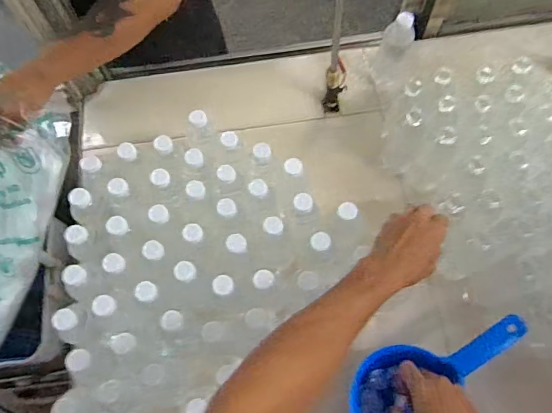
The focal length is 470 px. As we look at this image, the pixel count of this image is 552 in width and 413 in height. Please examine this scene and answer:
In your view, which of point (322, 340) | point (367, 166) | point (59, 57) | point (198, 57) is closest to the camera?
point (322, 340)

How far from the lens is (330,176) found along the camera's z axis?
2.924ft

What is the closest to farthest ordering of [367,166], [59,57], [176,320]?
[176,320], [59,57], [367,166]

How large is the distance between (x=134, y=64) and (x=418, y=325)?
2.518 feet

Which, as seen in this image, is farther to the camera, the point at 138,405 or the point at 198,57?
the point at 198,57

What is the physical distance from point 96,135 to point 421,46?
0.73m

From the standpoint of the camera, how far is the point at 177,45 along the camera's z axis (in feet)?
3.31

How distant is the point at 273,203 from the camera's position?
0.75 m

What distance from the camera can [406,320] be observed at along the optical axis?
78.9 cm

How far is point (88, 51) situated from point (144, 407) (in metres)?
0.56

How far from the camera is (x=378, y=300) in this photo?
1.766 feet

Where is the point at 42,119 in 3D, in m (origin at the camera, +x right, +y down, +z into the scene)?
(-0.365, -0.137, 0.716)

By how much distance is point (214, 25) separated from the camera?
1.09m

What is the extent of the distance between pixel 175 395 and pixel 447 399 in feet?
1.37

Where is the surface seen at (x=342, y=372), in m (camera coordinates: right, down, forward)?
(0.108, 0.266, 0.766)

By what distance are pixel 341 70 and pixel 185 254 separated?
0.48 m

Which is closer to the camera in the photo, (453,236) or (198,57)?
(453,236)

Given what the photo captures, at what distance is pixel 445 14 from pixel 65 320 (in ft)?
2.96

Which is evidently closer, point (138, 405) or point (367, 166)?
point (138, 405)

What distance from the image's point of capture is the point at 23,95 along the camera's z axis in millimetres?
686

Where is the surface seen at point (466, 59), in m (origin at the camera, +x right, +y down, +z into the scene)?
(0.419, -0.325, 1.012)

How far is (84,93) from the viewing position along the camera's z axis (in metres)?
0.95

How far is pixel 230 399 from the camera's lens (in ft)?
1.30
